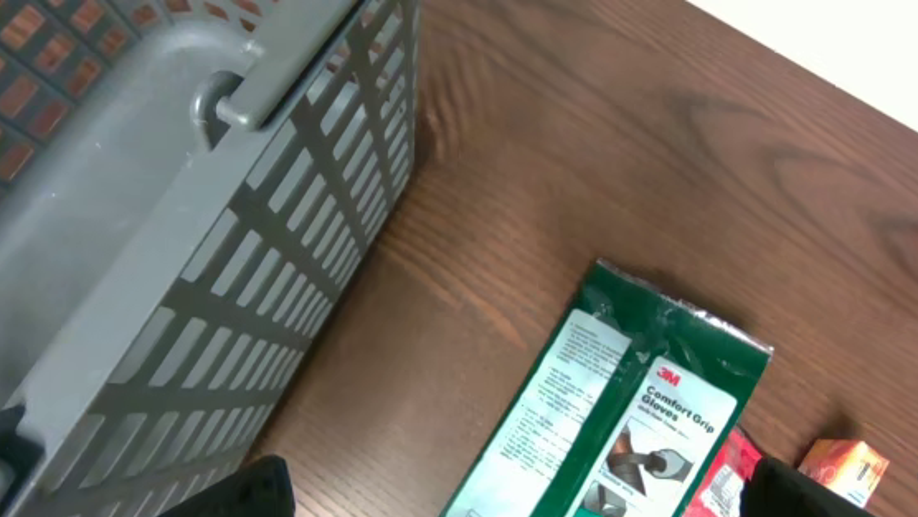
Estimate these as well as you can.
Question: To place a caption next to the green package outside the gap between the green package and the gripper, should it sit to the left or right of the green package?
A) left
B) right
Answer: B

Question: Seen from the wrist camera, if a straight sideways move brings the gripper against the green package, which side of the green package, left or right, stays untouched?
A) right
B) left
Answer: A

